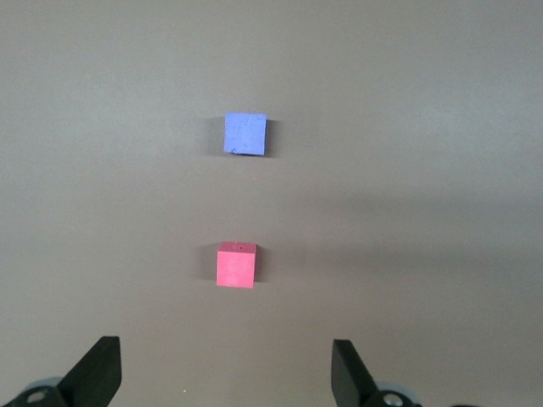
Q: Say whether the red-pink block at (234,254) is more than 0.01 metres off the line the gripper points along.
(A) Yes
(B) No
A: (A)
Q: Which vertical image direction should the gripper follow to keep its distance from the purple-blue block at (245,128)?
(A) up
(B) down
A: (B)
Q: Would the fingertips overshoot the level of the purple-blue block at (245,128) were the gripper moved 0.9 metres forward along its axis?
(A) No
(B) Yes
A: (B)
